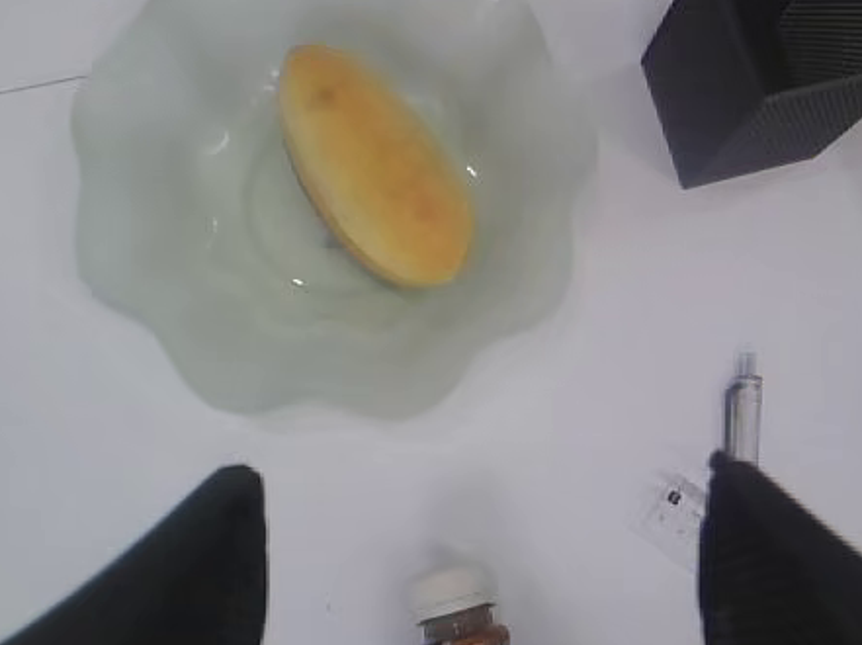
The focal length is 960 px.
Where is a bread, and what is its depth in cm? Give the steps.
Position in the image: (374, 169)
Edges: (290, 51), (450, 280)
Size in the image = sqrt((450 - 290)**2 + (280 - 51)**2) = 279 px
True size ~ 11.8 cm
Depth = focal length * true size / size in the image = 960 * 11.8 / 279 = 40.6 cm
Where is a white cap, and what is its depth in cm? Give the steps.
Position in the image: (456, 589)
Edges: (411, 600), (491, 580)
Size in the image = sqrt((491 - 411)**2 + (600 - 580)**2) = 82 px
True size ~ 3.3 cm
Depth = focal length * true size / size in the image = 960 * 3.3 / 82 = 38.6 cm
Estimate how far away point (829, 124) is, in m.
0.426
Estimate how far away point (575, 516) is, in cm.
42.9
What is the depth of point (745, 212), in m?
0.471
